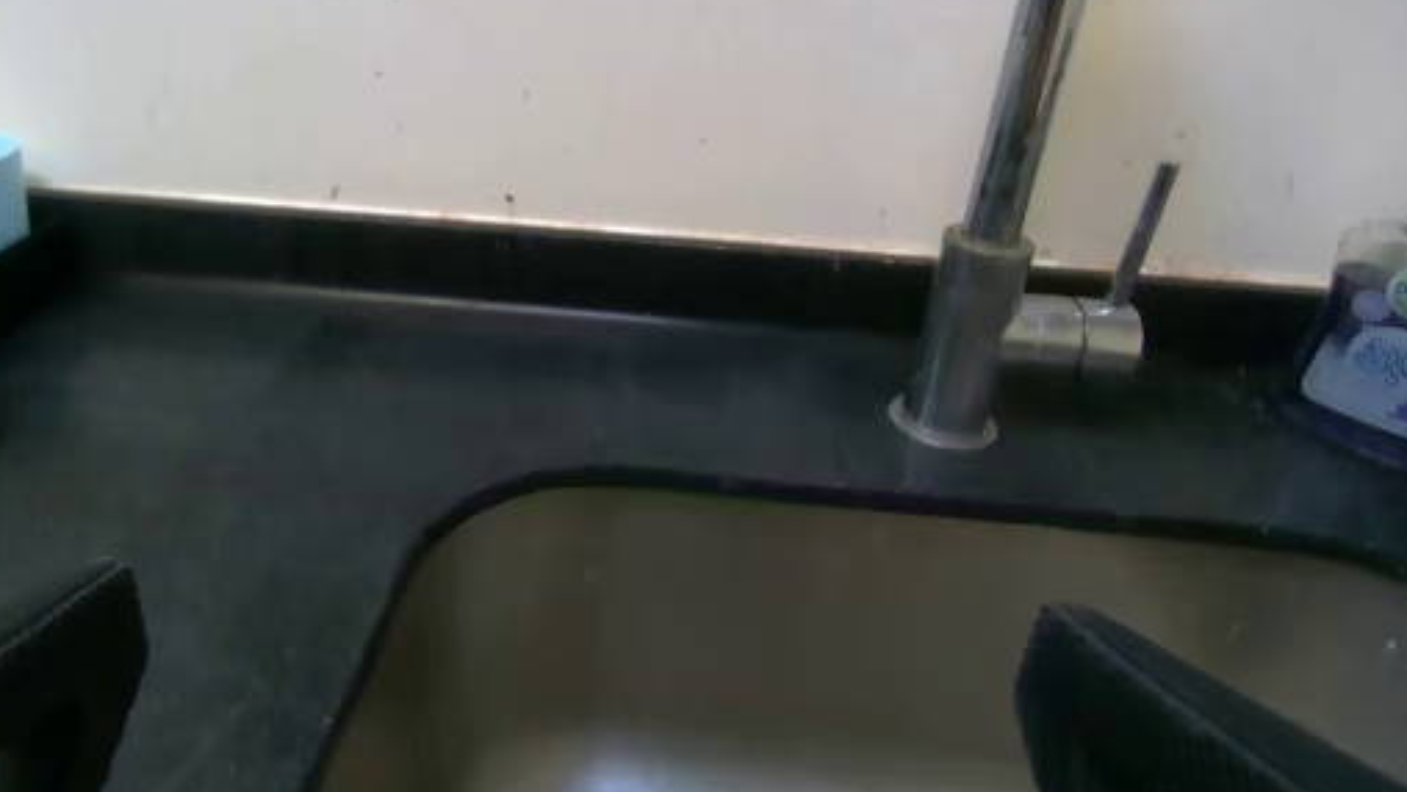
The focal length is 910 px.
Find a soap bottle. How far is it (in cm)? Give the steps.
Location: (1380, 372)
Edge pixels: (1382, 220), (1382, 461)
Apparent size = 461 − 220 = 241 px
Actual size ≈ 11.1 cm
Distance = focal length × actual size ÷ apparent size = 910 × 11.1 ÷ 241 = 41.9 cm
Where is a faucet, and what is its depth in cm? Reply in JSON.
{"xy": [992, 328], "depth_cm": 38.2}
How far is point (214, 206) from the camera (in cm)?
50.8
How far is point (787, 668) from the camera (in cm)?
41.1
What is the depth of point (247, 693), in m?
0.277
